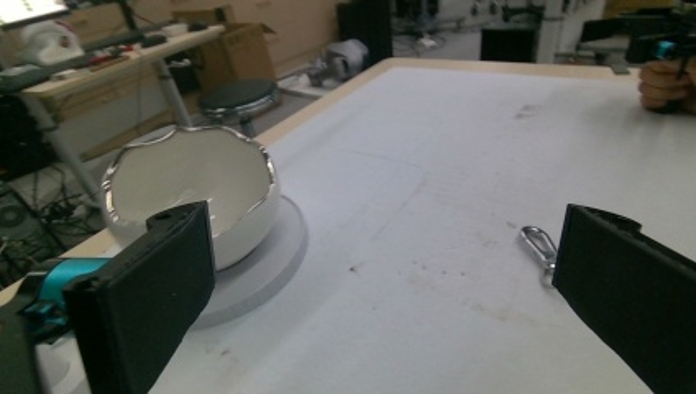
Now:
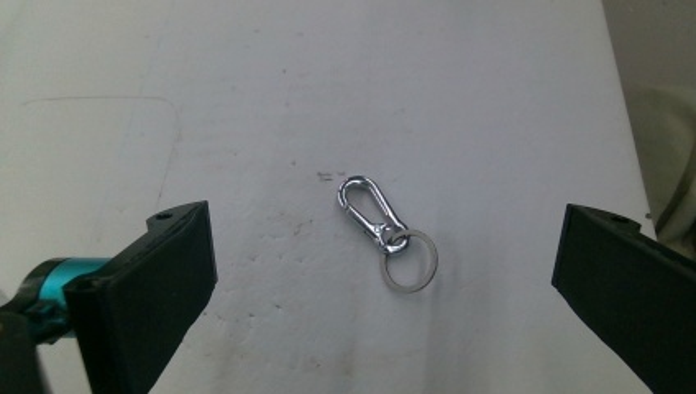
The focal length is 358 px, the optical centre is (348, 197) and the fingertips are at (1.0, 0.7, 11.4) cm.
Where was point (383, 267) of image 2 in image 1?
[542, 276]
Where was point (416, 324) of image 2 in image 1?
[559, 312]
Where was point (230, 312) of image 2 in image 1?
[431, 267]
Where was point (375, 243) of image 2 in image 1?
[539, 263]
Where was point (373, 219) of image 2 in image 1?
[543, 250]
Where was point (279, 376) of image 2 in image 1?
[454, 306]
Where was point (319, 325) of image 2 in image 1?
[488, 290]
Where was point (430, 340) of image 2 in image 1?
[568, 324]
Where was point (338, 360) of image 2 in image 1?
[497, 311]
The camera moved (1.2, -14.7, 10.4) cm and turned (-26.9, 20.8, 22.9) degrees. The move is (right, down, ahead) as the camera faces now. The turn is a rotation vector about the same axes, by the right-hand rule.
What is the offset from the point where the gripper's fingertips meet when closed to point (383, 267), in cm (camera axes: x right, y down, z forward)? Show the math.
Same point in image 1: (542, 276)
Lens distortion: small
Without the rotation = (542, 276) rotated by (26.9, -20.8, -22.9) degrees = (383, 56)
Shift in y = 56 − 267 = -211 px
Pixels from centre = 56 − 197 = -141 px
Depth = (focal length × move down − pixels from centre × move ahead) / shift = (358 × (-14.7) − (-141) × 10.4) / (-211) = (-5262.6 − (-1466.4)) / (-211) = -3796.2 / (-211) = 18.0 cm
Right of the camera = (x − centre x) × depth / focal length = (383 − 348) × 18.0 / 358 = 1.8 cm
Down from the camera = (y − centre y) × depth / focal length = (267 − 197) × 18.0 / 358 = 3.5 cm
Offset = (right, down, depth) − fingertips = (1.8, 3.5, 18.0) − (1.0, 0.7, 11.4) = (0.8, 2.8, 6.6) cm
If I closed now, would that point be between the fingertips? no
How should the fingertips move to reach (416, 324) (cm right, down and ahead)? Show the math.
Same point in image 1: (559, 312)
Lens distortion: small
Without the rotation = (559, 312) rotated by (26.9, -20.8, -22.9) degrees = (403, 83)
Shift in y = 83 − 324 = -241 px
Pixels from centre = 83 − 197 = -114 px
Depth = (focal length × move down − pixels from centre × move ahead) / shift = (358 × (-14.7) − (-114) × 10.4) / (-241) = (-5262.6 − (-1185.6)) / (-241) = -4077 / (-241) = 16.9 cm
Right of the camera = (x − centre x) × depth / focal length = (416 − 348) × 16.9 / 358 = 3.2 cm
Down from the camera = (y − centre y) × depth / focal length = (324 − 197) × 16.9 / 358 = 6.0 cm
Offset = (right, down, depth) − fingertips = (3.2, 6.0, 16.9) − (1.0, 0.7, 11.4) = (2.2, 5.3, 5.5) cm
If I closed now, would that point be between the fingertips? no
